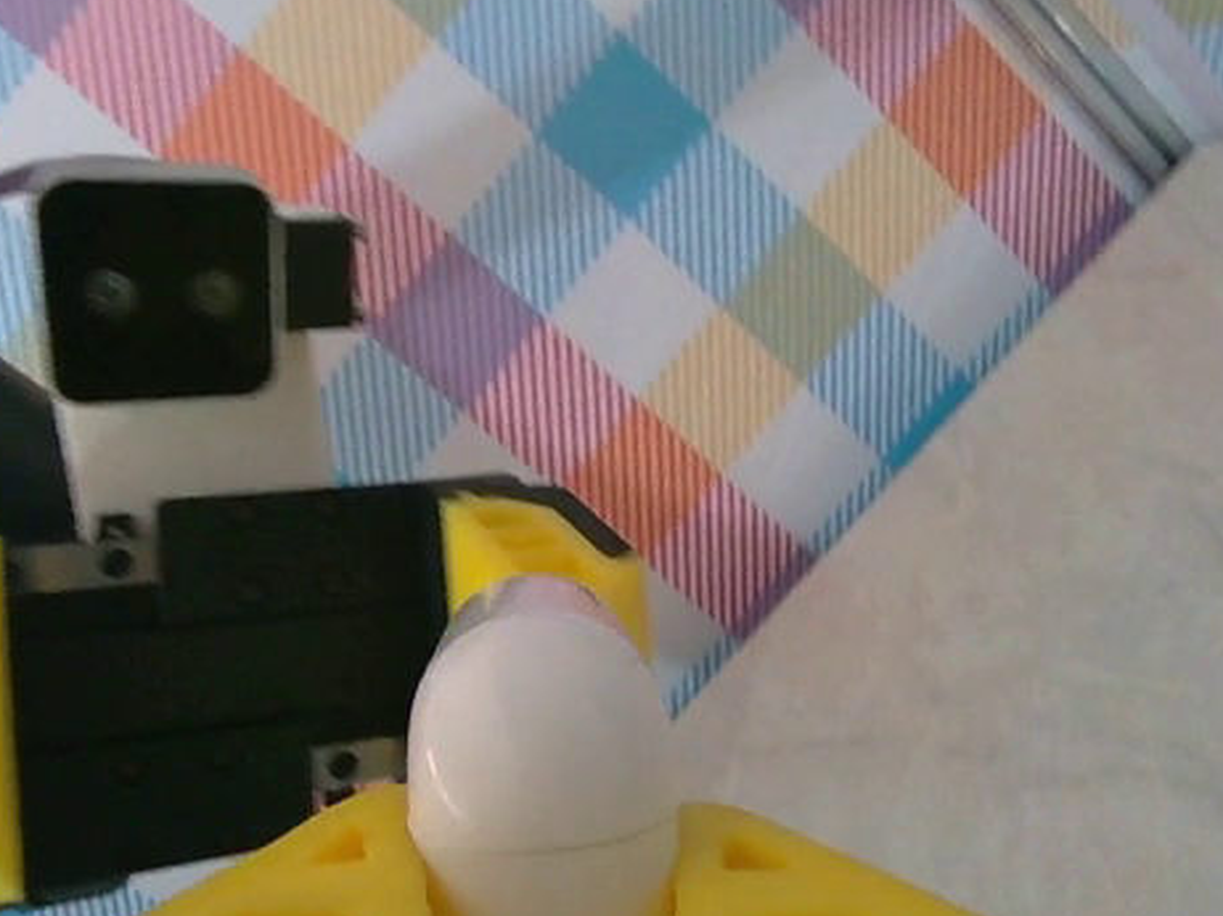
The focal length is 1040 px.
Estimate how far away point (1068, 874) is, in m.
0.419
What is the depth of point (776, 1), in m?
0.699
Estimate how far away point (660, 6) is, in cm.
68.9
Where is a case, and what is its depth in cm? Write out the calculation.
Location: (533, 718)
Edges: (414, 839), (676, 839)
Size in pixels = 676 − 414 = 262 px
Physical size ≈ 2.0 cm
Depth = focal length × physical size / size in pixels = 1040 × 2.0 / 262 = 7.9 cm
